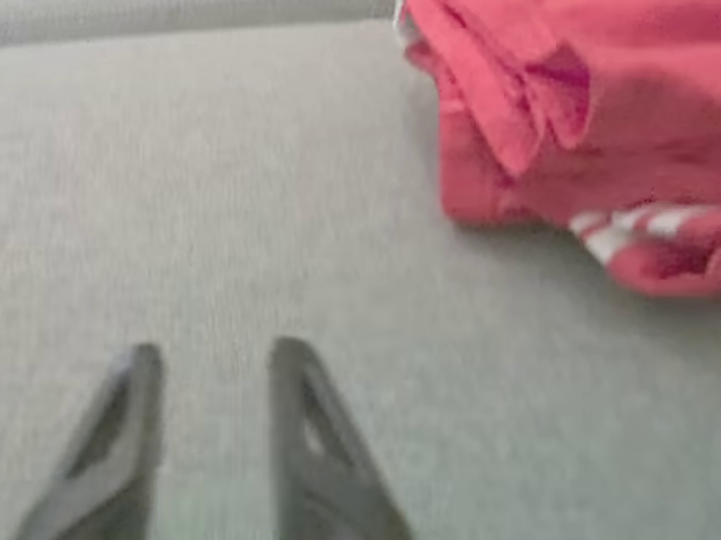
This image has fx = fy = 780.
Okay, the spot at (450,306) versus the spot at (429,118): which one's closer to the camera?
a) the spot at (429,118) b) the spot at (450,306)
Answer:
b) the spot at (450,306)
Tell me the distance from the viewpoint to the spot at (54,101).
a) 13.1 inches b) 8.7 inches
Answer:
a) 13.1 inches
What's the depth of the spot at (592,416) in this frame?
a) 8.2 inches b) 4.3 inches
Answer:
a) 8.2 inches
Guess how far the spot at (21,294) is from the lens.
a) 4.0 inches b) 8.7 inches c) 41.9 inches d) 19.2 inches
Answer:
b) 8.7 inches
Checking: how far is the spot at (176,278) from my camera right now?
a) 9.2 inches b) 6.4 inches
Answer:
a) 9.2 inches
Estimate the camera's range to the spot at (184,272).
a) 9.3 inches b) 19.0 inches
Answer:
a) 9.3 inches
